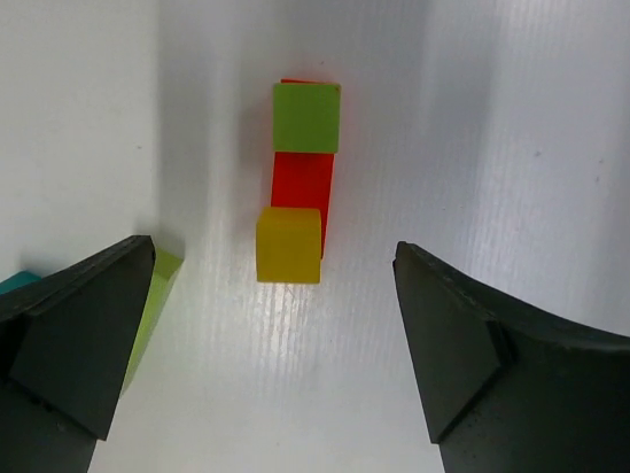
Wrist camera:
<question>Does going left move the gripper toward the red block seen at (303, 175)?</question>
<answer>no</answer>
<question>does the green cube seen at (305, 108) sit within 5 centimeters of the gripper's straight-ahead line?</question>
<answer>yes</answer>
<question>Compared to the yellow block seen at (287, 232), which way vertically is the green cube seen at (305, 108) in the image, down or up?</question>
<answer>up</answer>
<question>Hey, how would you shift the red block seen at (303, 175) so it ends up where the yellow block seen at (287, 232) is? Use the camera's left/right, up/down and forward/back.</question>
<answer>left: 0.7 centimeters, down: 2.3 centimeters, back: 2.0 centimeters</answer>
